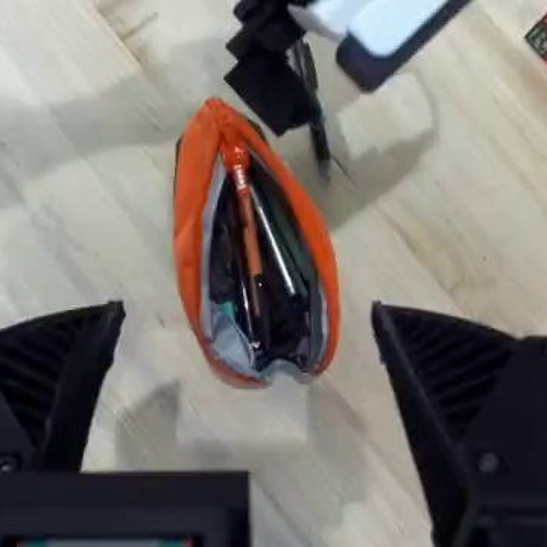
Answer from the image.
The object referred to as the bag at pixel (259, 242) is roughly 202 mm long.
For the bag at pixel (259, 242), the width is 113 mm.
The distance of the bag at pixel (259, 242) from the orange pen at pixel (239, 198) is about 45 mm.
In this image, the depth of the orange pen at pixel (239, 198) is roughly 409 mm.
